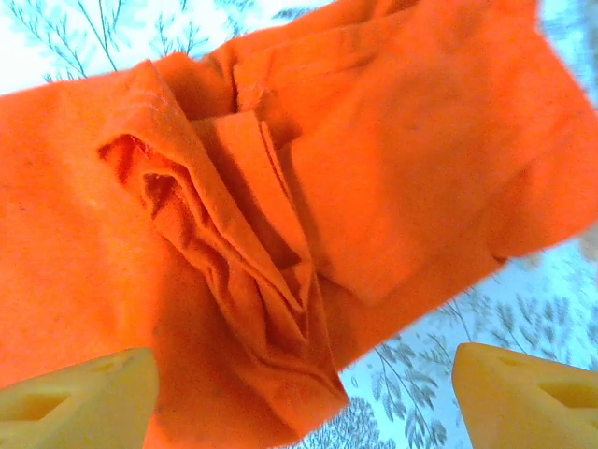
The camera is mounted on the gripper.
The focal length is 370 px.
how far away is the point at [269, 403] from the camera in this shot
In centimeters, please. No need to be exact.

14 centimeters

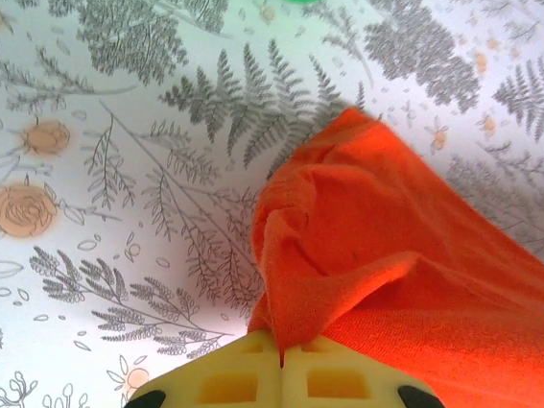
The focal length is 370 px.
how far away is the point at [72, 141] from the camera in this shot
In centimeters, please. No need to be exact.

20 centimeters

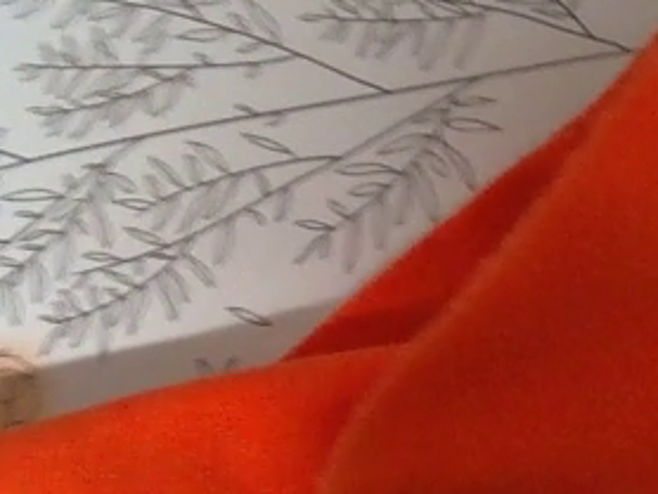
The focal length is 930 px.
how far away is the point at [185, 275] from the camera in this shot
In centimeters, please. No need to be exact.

16 centimeters

